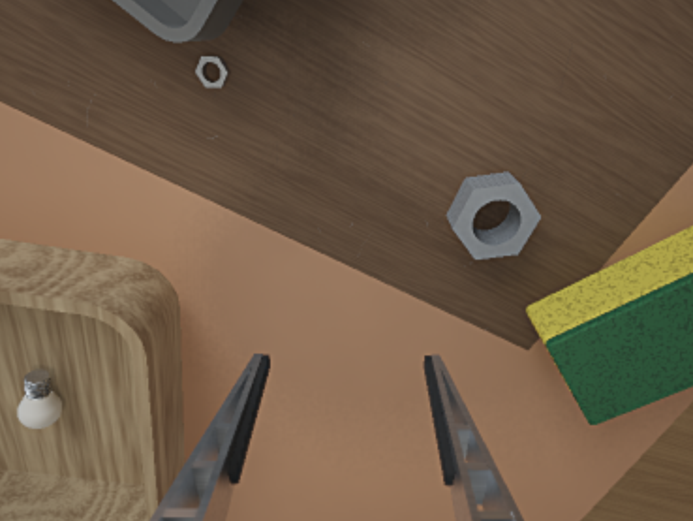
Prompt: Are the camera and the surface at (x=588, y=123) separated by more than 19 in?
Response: no

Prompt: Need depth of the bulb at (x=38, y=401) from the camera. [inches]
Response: 11.6

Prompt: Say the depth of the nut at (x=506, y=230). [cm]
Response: 24.3

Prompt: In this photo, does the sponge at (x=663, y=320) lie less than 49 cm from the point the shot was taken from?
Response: yes

